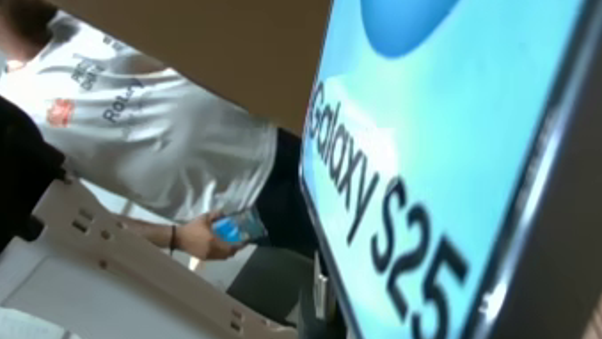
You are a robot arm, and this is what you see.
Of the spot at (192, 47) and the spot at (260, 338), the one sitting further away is the spot at (192, 47).
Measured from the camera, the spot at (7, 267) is 274 millimeters away.
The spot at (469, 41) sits 40 millimeters from the camera.
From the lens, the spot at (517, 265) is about 31 millimeters away.
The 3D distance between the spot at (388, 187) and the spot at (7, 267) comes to 272 millimeters.
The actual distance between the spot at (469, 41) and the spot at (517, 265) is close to 17 millimeters.
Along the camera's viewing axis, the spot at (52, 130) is 1247 millimeters out.
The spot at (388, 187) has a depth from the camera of 50 millimeters.
